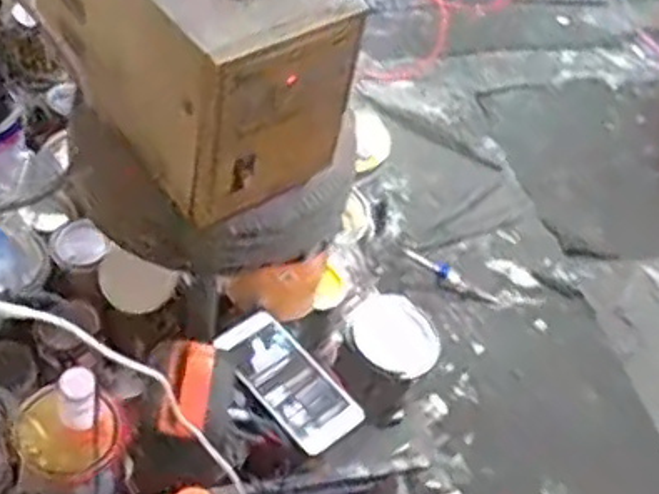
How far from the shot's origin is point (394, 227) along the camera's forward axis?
5.928 ft

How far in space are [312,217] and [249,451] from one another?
0.812ft

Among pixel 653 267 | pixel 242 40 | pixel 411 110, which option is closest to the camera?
pixel 242 40

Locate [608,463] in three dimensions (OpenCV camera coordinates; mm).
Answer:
(449, 351, 1620)

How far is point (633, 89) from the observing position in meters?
2.144

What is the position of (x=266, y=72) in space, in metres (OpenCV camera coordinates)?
(-0.040, -0.111, 0.598)

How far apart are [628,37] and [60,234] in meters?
1.690

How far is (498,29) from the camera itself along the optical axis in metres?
2.260

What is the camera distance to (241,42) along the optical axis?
0.583m

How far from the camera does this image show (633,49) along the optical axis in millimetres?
2250

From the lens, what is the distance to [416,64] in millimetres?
2162

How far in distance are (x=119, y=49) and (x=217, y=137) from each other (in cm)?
14.6

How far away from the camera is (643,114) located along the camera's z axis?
82.39 inches

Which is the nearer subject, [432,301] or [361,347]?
[361,347]

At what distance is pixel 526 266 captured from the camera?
185.5 centimetres

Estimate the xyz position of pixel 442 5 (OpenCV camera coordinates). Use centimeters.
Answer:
(26.2, -56.6, 225.1)

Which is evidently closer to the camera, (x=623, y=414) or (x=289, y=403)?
(x=289, y=403)

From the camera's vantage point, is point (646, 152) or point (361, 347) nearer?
point (361, 347)

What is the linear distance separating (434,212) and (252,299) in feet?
3.193

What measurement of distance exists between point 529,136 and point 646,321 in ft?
1.592

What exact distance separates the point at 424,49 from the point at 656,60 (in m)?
0.516

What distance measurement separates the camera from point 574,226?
1.935 meters

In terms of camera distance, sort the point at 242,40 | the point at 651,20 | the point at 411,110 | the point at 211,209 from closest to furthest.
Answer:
the point at 242,40 → the point at 211,209 → the point at 411,110 → the point at 651,20
